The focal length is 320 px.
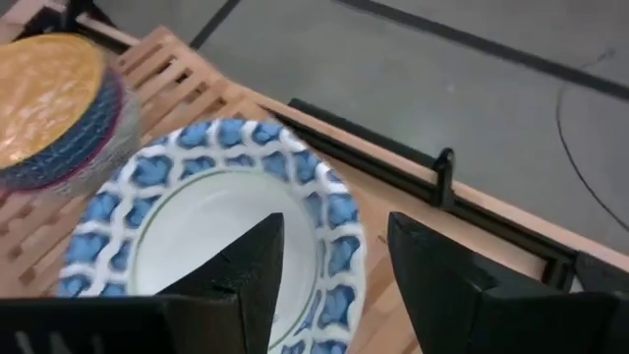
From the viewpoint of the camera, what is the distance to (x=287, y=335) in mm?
193

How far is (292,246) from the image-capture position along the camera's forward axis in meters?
0.218

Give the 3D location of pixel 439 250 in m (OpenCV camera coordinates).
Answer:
(0.030, 0.018, 0.079)

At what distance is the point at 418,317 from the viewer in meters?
0.085

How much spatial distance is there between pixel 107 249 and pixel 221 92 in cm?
16.2

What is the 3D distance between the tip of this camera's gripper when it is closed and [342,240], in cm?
9.2

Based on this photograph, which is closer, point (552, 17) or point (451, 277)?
point (451, 277)

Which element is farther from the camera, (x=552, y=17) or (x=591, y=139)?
(x=552, y=17)

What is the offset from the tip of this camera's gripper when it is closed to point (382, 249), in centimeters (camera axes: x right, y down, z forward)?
(4.3, 3.9, 15.0)

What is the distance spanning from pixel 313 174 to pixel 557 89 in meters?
1.378

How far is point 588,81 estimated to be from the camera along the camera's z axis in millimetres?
1193

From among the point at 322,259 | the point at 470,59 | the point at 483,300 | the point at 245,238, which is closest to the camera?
the point at 483,300

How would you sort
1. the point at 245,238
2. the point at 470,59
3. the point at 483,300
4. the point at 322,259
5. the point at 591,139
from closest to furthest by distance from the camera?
the point at 483,300 → the point at 245,238 → the point at 322,259 → the point at 591,139 → the point at 470,59

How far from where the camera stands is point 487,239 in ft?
1.124

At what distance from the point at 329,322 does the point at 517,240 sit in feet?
0.821

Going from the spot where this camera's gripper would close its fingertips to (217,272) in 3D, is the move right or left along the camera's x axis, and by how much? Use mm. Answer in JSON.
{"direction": "left", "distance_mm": 31}

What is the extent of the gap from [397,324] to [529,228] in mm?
194

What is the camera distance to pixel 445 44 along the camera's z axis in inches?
52.69

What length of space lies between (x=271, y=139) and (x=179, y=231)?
95mm

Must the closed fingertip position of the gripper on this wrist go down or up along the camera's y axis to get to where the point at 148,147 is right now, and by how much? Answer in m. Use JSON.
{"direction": "up", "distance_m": 0.039}

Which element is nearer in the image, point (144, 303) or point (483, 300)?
point (144, 303)

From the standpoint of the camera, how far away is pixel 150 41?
1.132 feet

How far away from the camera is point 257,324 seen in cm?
7.0

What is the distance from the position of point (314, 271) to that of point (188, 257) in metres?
0.093

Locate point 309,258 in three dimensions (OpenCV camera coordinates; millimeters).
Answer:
(-5, 53, 212)

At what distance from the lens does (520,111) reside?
3.885ft

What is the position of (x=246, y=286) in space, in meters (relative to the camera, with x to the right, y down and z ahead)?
(-0.014, 0.021, 0.062)
